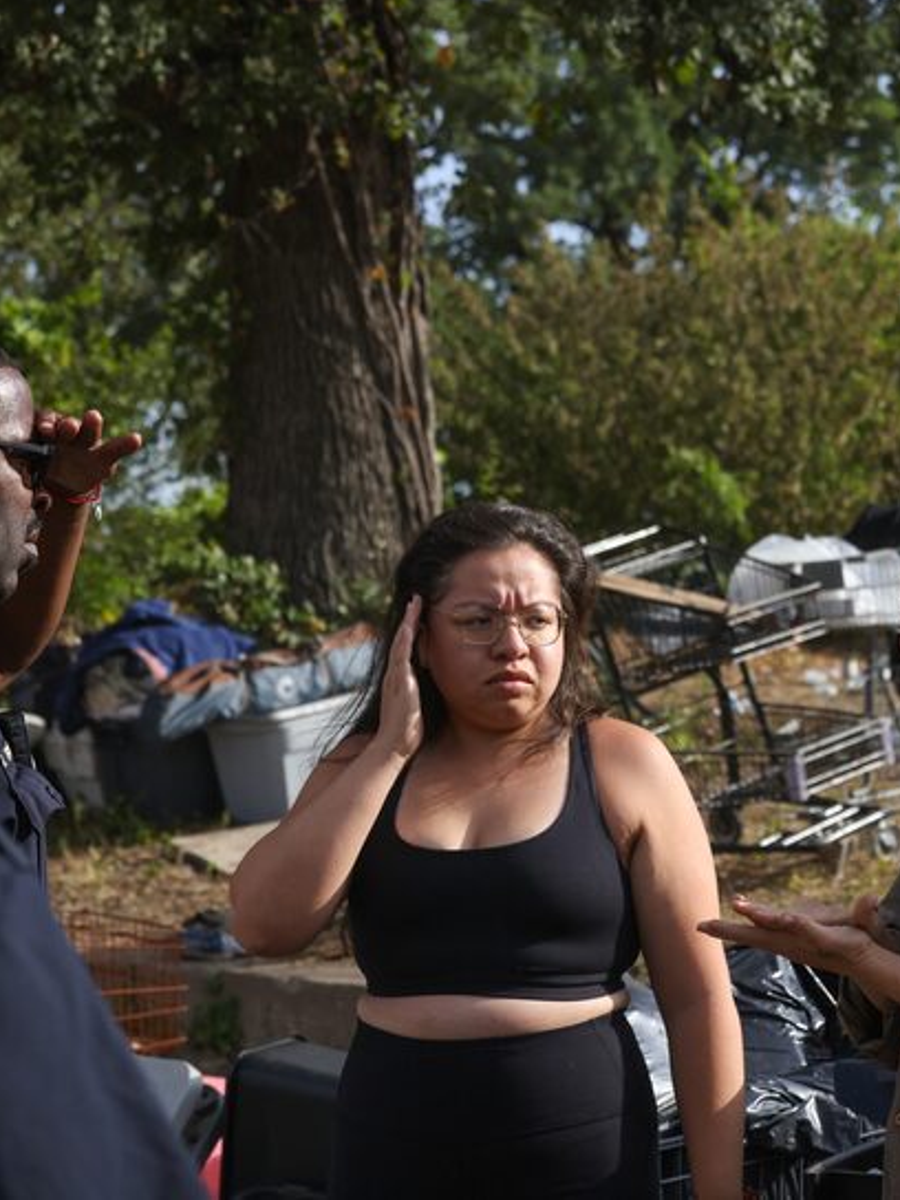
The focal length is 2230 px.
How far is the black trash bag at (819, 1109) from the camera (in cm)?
407.0
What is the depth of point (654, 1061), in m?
4.301
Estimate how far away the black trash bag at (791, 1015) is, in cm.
444.1
